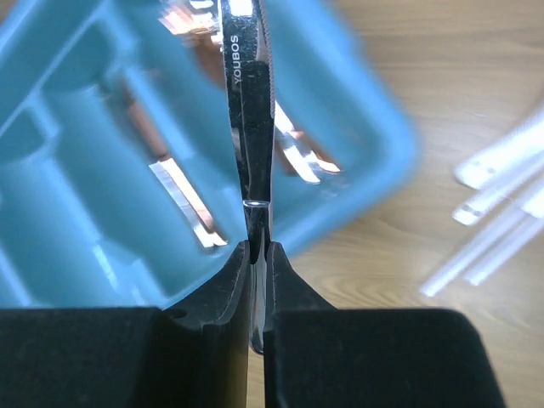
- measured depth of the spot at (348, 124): 24.3 cm.
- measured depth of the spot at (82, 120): 34.6 cm.
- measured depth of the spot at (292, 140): 29.4 cm.
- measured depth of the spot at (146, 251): 32.1 cm.
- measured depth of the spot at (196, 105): 30.5 cm.
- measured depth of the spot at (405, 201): 28.3 cm.
